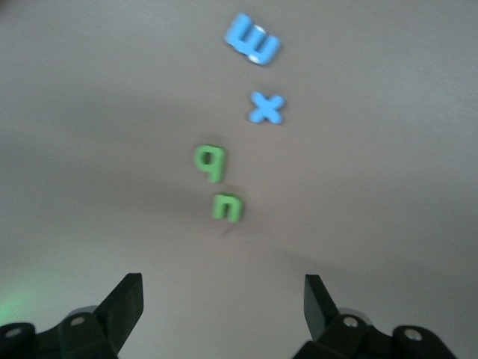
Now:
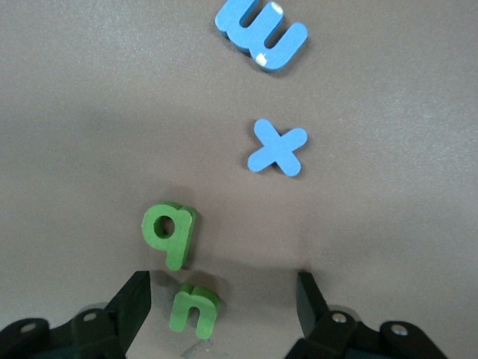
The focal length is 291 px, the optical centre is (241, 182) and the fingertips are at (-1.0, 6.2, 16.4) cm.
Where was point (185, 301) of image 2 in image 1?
[220, 200]
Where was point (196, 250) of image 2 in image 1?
[226, 171]
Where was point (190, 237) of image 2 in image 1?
[222, 163]
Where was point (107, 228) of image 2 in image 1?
[174, 161]
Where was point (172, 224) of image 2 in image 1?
[211, 156]
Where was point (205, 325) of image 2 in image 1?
[234, 214]
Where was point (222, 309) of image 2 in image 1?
[244, 205]
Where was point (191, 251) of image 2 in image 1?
[224, 172]
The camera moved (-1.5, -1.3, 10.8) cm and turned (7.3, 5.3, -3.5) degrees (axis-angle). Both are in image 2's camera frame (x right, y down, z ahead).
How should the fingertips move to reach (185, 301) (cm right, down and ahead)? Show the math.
In image 1: (220, 200)
Lens distortion: small
With the camera's turn undone = (220, 200) rotated by (-7.3, -5.3, 3.5) degrees = (190, 236)
Shift in y = 236 - 301 = -65 px
Pixels from centre = 236 - 182 = 54 px
Depth = (focal length · move down - pixels from centre · move ahead) / shift = (291 · (-1.3) - 54 · 10.8) / (-65) = (-378.3 - 583.2) / (-65) = -961.5 / (-65) = 14.8 cm
Right of the camera = (x - centre x) · depth / focal length = (185 - 241) · 14.8 / 291 = -2.8 cm
Down from the camera = (y - centre y) · depth / focal length = (301 - 182) · 14.8 / 291 = 6.1 cm
From the fingertips = (right, down, depth) - fingertips = (-2.8, 6.1, 14.8) - (-1.0, 6.2, 16.4) = (-1.8, -0.1, -1.6) cm
Is that point where the fingertips would close? yes
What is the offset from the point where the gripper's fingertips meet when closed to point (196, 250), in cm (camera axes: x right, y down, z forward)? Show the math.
In image 1: (226, 171)
Lens distortion: small
With the camera's turn undone = (226, 171) rotated by (-7.3, -5.3, 3.5) degrees = (198, 206)
Shift in y = 206 - 250 = -44 px
Pixels from centre = 206 - 182 = 24 px
Depth = (focal length · move down - pixels from centre · move ahead) / shift = (291 · (-1.3) - 24 · 10.8) / (-44) = (-378.3 - 259.2) / (-44) = -637.5 / (-44) = 14.5 cm
Right of the camera = (x - centre x) · depth / focal length = (196 - 241) · 14.5 / 291 = -2.2 cm
Down from the camera = (y - centre y) · depth / focal length = (250 - 182) · 14.5 / 291 = 3.4 cm
From the fingertips = (right, down, depth) - fingertips = (-2.2, 3.4, 14.5) - (-1.0, 6.2, 16.4) = (-1.2, -2.8, -1.9) cm
Is that point where the fingertips would close? no
